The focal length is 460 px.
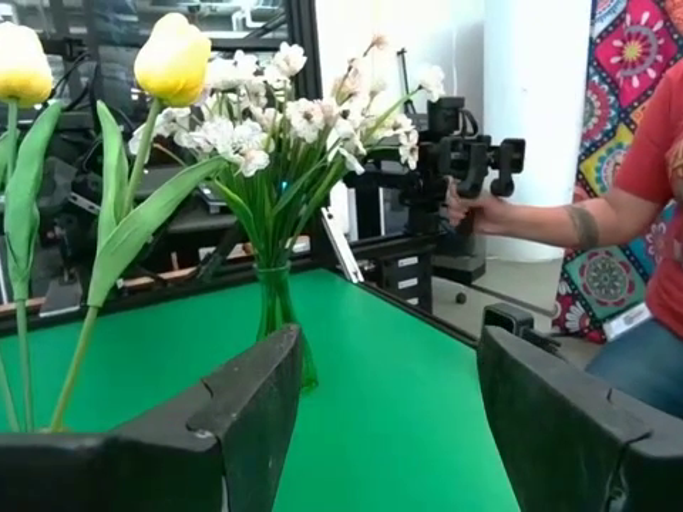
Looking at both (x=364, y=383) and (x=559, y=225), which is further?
(x=559, y=225)

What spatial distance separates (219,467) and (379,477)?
325 millimetres

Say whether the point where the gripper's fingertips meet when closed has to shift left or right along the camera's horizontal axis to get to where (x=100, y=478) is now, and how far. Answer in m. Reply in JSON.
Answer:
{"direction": "left", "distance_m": 0.033}

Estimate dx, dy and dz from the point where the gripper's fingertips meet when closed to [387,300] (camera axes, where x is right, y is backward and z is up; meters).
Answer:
(0.055, -0.559, -0.045)

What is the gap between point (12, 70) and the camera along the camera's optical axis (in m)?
0.267

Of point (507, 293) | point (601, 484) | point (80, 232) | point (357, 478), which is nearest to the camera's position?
point (601, 484)

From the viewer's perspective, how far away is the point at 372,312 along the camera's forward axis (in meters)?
0.638

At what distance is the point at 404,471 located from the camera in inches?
13.86

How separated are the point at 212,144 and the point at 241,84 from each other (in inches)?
1.96

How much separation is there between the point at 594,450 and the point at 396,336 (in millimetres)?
504

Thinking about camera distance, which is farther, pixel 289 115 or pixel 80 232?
pixel 80 232

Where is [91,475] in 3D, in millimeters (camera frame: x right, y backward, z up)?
(-20, -38, -18)

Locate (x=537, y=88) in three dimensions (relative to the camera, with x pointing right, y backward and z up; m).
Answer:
(1.122, -2.607, 0.958)

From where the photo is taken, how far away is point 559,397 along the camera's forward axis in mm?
72

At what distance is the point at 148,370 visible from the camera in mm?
543

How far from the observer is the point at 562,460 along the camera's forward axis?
0.241 ft

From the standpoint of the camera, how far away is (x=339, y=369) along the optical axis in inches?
19.74

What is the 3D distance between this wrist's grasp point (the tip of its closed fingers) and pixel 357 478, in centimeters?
28.3

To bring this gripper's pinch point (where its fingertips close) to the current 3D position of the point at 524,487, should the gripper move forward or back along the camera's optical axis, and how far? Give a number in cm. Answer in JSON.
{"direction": "back", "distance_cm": 2.4}

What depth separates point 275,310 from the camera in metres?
0.426

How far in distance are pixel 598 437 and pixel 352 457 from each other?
338mm

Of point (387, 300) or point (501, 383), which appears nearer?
point (501, 383)

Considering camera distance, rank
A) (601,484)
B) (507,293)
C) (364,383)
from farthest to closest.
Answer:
(507,293), (364,383), (601,484)

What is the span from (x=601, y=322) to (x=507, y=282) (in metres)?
0.757

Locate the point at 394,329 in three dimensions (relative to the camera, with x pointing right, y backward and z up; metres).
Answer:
(0.068, -0.585, -0.093)

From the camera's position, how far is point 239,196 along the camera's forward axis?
1.263 feet

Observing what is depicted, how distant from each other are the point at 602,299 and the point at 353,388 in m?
1.610
